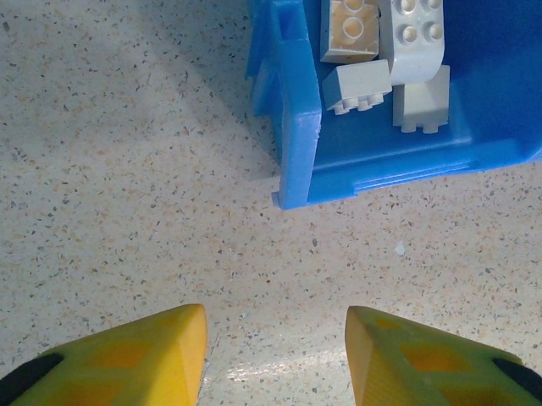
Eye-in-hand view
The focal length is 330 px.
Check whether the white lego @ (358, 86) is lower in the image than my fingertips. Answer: No.
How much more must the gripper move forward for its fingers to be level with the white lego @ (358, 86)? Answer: 134 millimeters ahead.
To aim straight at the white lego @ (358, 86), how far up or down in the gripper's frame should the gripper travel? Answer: That's 46 millimeters up, gripper frame.
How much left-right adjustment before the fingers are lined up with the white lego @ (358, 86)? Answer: Just about 47 millimeters to the right.
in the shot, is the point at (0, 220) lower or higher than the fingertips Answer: In the shot, the point at (0, 220) appears higher than the fingertips.
